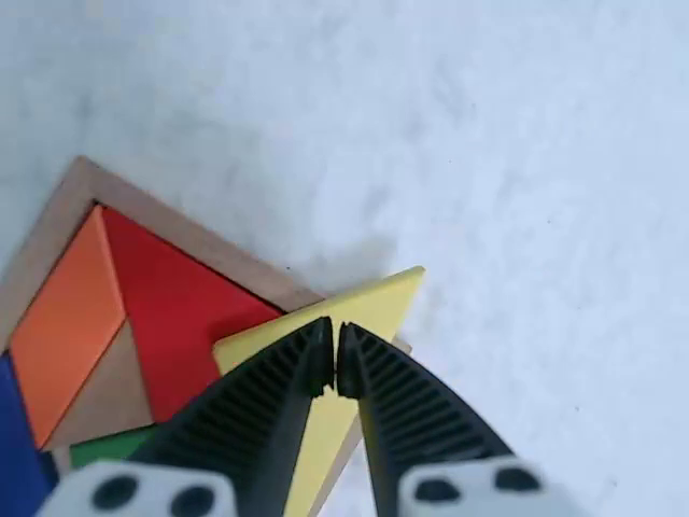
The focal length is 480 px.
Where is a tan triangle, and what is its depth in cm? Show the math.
Pixel: (111, 403)
Edge pixels: (84, 383), (148, 425)
Size in the image = √((148 - 84)² + (425 - 383)²) = 77 px
Physical size ≈ 2.3 cm
Depth = focal length · physical size / size in the image = 480 · 2.3 / 77 = 14.3 cm
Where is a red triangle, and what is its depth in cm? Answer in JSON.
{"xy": [180, 304], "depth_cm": 15.1}
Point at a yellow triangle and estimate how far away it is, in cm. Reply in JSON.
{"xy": [377, 306], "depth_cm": 15.6}
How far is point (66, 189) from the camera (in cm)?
14.4
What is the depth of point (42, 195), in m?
0.15
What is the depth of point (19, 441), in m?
0.15
